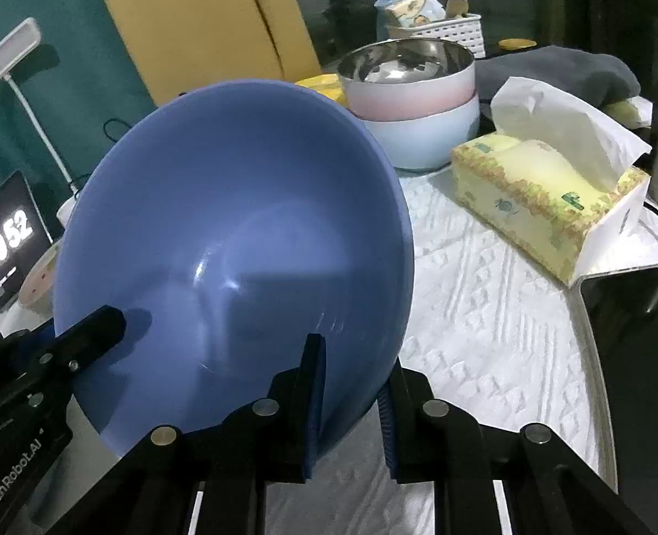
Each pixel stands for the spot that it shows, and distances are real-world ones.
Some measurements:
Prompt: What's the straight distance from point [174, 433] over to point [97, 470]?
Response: 19.9 cm

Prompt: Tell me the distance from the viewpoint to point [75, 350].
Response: The camera is 10.9 cm from point [75, 350].

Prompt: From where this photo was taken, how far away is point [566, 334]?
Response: About 15.1 cm from the camera.

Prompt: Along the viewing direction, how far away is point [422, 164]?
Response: Depth: 26.9 cm.

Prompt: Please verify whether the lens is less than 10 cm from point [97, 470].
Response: No.

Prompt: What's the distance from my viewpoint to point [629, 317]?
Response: Somewhere near 13.0 cm.

